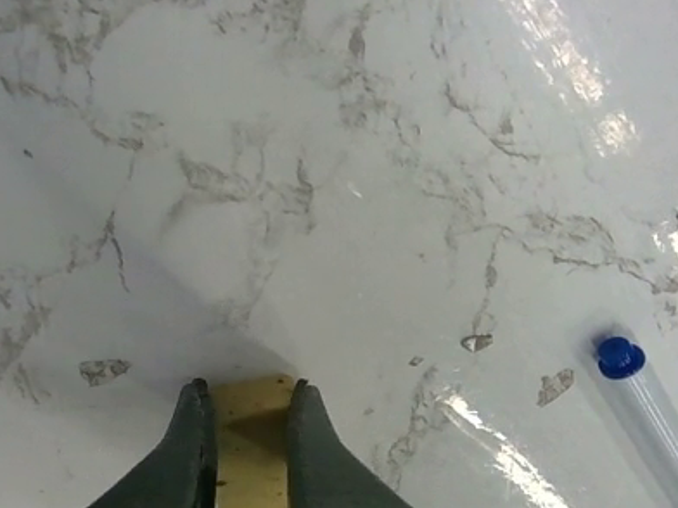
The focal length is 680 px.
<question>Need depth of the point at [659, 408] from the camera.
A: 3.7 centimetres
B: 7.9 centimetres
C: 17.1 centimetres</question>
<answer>C: 17.1 centimetres</answer>
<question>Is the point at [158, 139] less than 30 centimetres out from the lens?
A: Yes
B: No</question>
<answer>A: Yes</answer>
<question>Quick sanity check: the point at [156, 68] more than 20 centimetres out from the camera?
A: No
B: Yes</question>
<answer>A: No</answer>
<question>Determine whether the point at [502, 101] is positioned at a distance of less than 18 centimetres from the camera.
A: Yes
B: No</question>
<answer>A: Yes</answer>
